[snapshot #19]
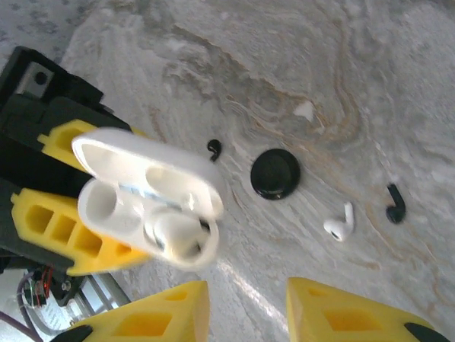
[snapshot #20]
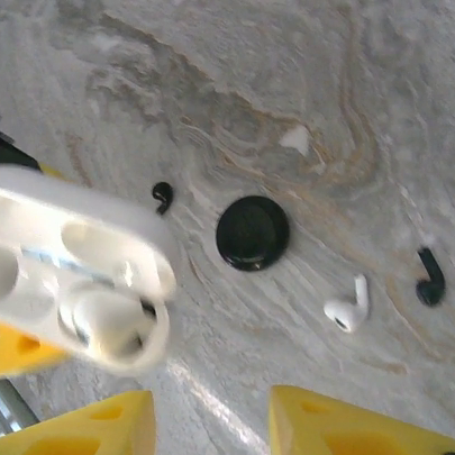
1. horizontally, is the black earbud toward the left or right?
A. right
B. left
A
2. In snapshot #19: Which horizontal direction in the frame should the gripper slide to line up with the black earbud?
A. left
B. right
B
